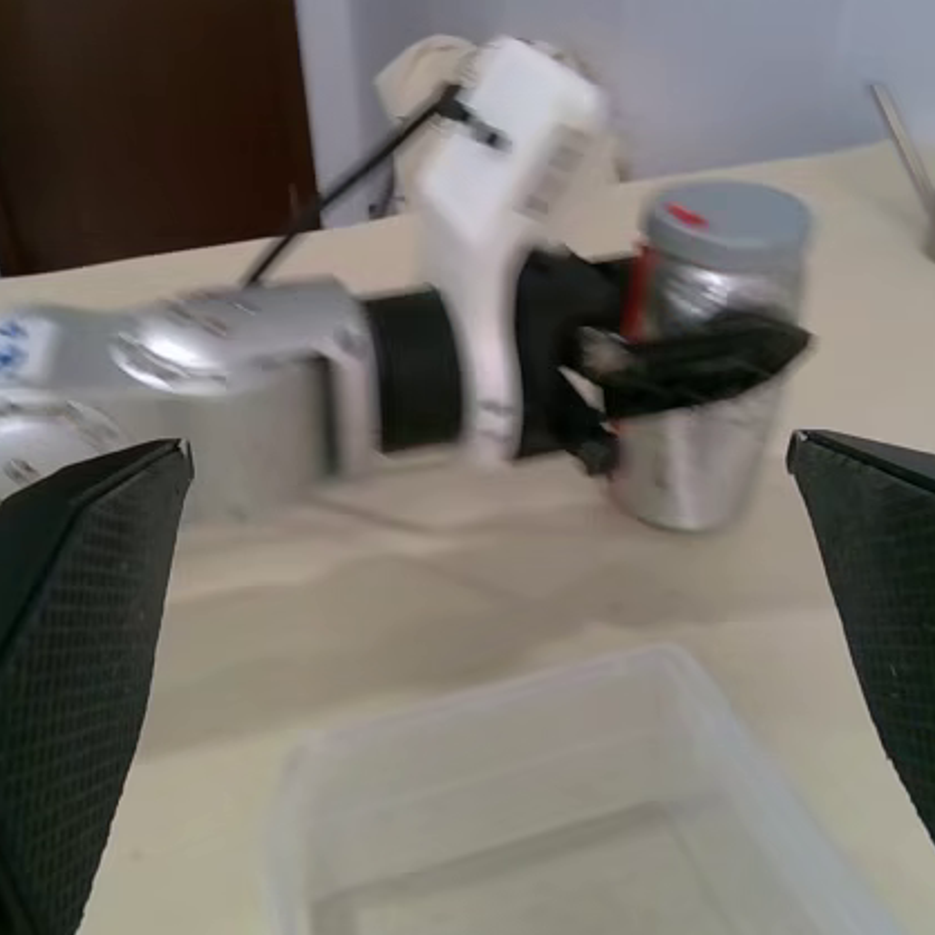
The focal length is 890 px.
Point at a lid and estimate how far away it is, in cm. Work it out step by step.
Location: (732, 227)
Edges: (649, 214), (806, 237)
Size in pixels = √((806 - 649)² + (237 - 214)²) = 159 px
Real size ≈ 4.8 cm
Depth = focal length × real size / size in pixels = 890 × 4.8 / 159 = 26.9 cm
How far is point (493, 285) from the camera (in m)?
0.236
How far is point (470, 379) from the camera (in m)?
0.246
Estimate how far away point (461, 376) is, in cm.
24.6
